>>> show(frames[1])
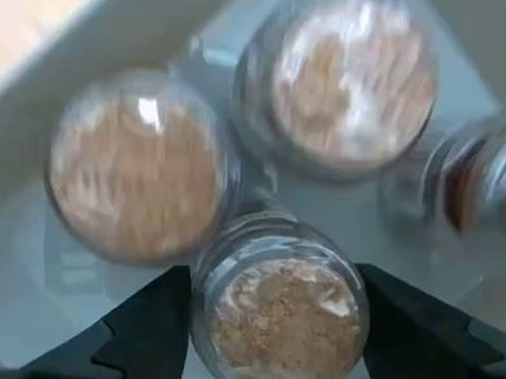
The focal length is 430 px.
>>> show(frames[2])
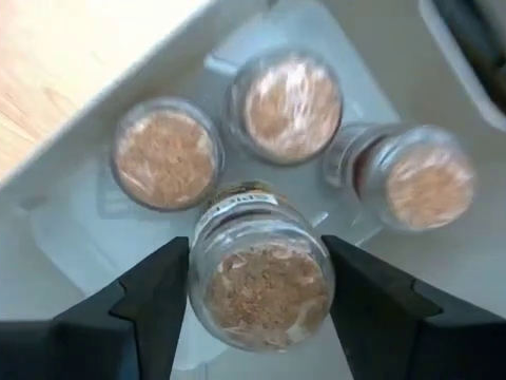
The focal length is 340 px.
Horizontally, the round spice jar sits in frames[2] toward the left.
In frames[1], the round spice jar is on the right.
